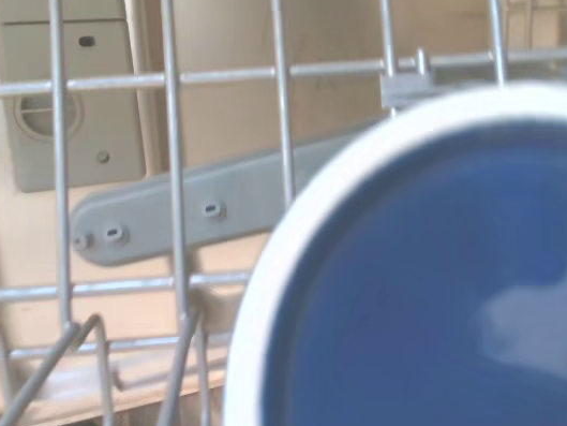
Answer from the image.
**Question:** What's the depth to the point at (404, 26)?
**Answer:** 0.513 m

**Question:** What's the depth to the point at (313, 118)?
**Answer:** 0.505 m

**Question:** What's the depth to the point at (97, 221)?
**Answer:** 0.232 m

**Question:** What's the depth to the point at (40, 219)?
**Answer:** 0.418 m

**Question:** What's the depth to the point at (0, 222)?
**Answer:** 0.414 m

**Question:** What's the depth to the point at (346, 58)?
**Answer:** 0.502 m

